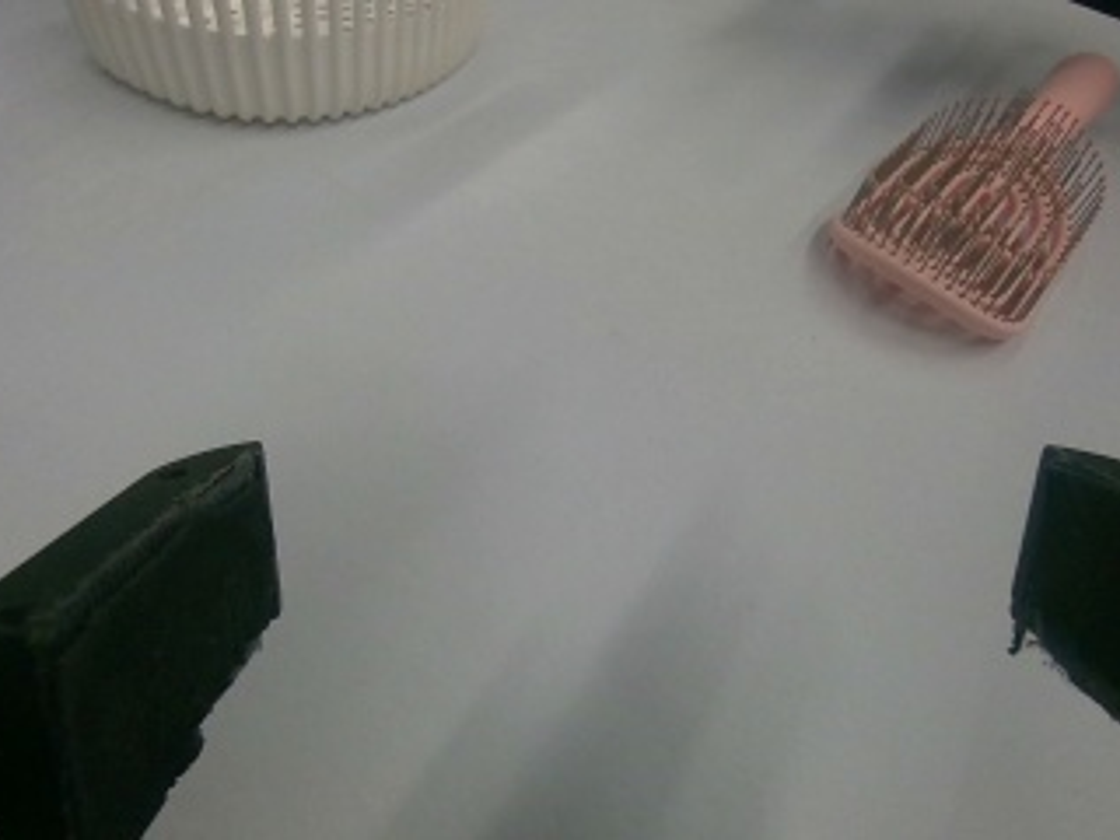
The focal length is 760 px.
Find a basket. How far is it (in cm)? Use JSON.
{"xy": [281, 54], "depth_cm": 23.0}
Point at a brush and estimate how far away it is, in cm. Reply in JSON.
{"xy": [981, 208], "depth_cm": 27.6}
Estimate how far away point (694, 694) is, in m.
0.16
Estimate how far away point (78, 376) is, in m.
0.18
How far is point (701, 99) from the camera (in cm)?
32.1
